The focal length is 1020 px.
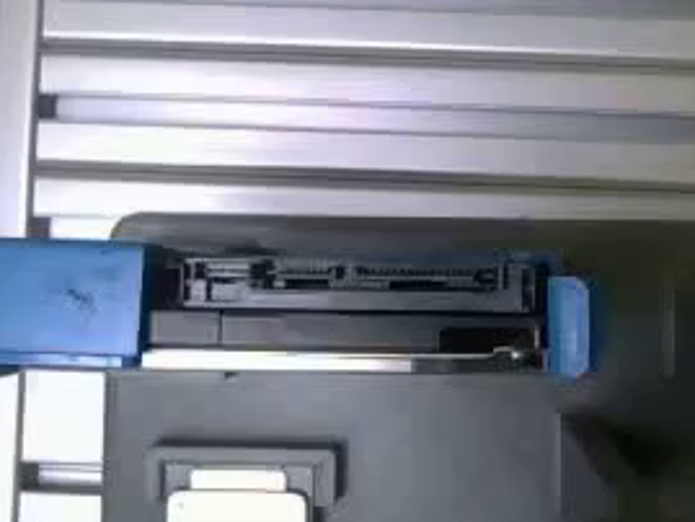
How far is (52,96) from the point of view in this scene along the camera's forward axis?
1.124 ft

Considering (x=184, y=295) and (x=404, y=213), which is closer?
(x=184, y=295)

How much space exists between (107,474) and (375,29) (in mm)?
166

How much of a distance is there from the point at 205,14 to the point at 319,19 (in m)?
0.037

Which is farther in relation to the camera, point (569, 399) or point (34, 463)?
point (34, 463)

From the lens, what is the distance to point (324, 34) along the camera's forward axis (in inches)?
13.01

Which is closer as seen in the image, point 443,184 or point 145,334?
point 145,334

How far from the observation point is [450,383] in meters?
0.320

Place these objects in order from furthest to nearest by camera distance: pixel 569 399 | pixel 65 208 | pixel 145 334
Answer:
pixel 65 208
pixel 569 399
pixel 145 334

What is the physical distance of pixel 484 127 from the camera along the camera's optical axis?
0.326m

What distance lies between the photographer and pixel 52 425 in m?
0.340

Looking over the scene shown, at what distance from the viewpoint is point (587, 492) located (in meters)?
0.249

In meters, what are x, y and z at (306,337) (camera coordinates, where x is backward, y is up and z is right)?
(-0.173, -0.013, -0.007)

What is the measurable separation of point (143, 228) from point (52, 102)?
5.2 centimetres

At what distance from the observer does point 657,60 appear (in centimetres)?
31.9

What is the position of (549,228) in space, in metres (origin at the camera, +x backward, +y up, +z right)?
(-0.318, 0.010, 0.064)

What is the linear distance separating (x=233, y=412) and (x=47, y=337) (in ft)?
0.525

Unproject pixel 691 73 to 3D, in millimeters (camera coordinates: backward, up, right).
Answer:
(-318, 61, 111)

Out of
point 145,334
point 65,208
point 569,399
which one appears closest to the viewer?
point 145,334

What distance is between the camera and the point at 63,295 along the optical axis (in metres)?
0.173

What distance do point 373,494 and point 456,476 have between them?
27mm

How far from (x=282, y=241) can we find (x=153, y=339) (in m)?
0.158

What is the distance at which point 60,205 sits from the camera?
0.342 meters
